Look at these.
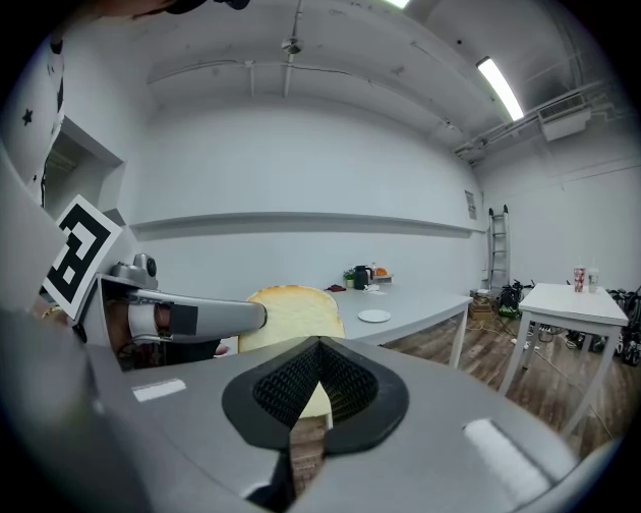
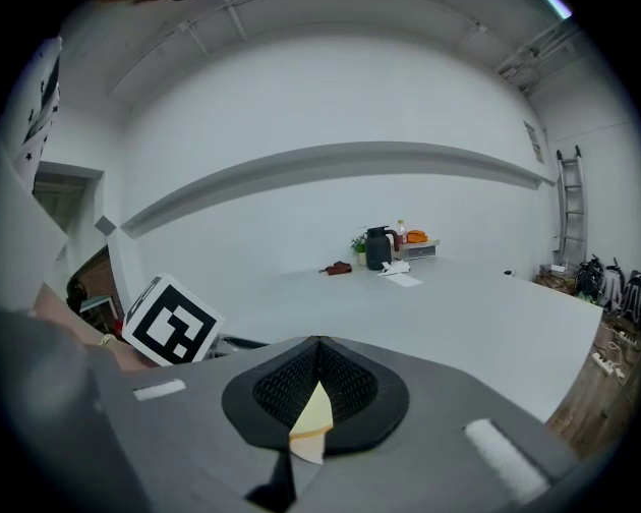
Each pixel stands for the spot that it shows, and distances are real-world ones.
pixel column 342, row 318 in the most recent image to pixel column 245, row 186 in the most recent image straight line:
1.02 metres
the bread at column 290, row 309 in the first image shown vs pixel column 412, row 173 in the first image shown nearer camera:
the bread at column 290, row 309 in the first image shown
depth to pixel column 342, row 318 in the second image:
0.38 metres
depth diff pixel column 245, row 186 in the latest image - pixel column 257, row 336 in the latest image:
0.59 metres
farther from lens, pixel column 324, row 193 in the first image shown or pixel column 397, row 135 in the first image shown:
pixel column 397, row 135 in the first image shown
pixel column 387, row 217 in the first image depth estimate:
1.55 metres
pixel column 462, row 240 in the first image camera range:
2.14 metres
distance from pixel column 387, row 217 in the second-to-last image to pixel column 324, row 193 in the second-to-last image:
0.73 metres
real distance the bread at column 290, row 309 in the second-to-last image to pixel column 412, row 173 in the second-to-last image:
2.29 metres
